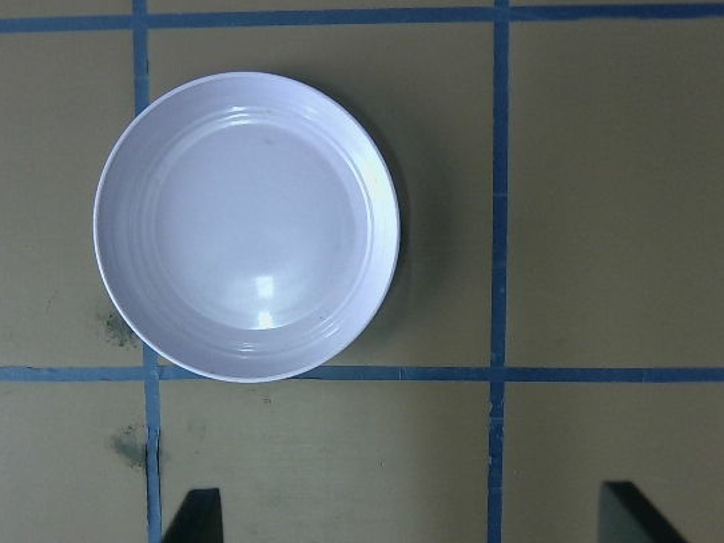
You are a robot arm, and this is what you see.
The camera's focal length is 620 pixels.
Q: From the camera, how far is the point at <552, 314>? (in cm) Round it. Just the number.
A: 42
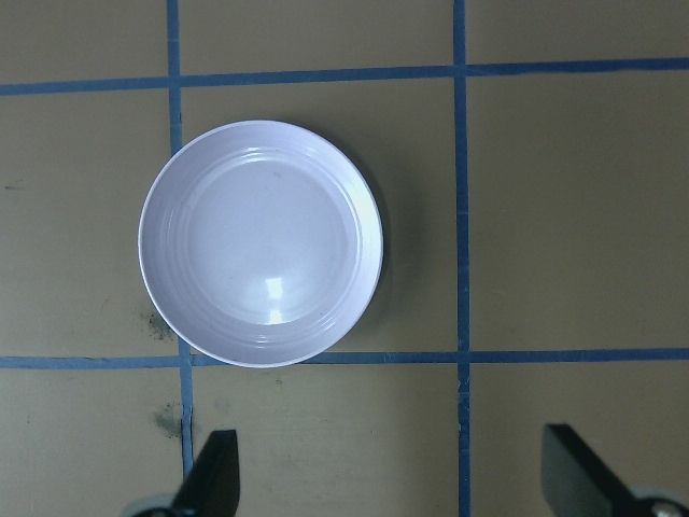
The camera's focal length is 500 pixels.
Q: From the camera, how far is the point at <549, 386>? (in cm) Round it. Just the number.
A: 42
